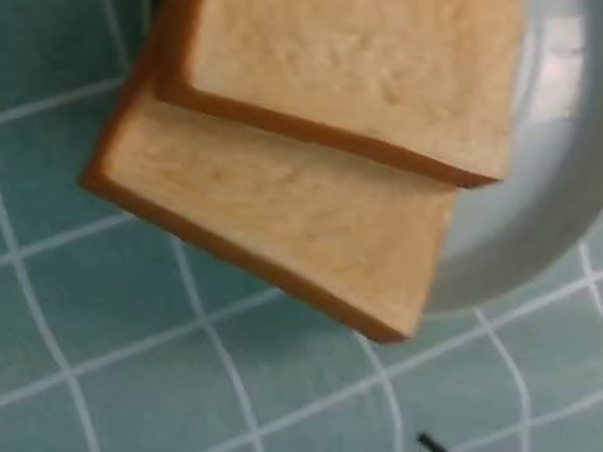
Let me know the depth of the surface at [525, 413]. Measure in centimeters. -> about 40.2 cm
How far back from the lens is the surface at [151, 104] (centimeters)? -> about 29.6 cm
Estimate the distance between the camera and the surface at [386, 250]. Measure in centimeters. -> about 33.8 cm
What's the distance from my viewpoint to the surface at [324, 110] (centimeters)? -> about 31.2 cm
The surface at [129, 28] — depth (centimeters)? -> about 34.3 cm
Quick check: how far is the surface at [324, 110] from the surface at [412, 159] (centimeters)? -> about 3.6 cm
If I'm looking through this camera, how far away is the surface at [412, 159] (centimeters)? -> about 33.4 cm
